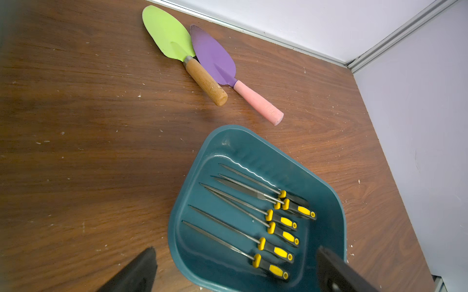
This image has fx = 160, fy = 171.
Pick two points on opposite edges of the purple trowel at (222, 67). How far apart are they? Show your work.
True size ≈ 20.9 cm
Edges: (190, 32), (275, 125)
Size in pixels = √((275 - 190)² + (125 - 32)²) = 126 px
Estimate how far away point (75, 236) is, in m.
0.16
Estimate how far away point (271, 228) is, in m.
0.25
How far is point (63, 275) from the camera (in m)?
0.15
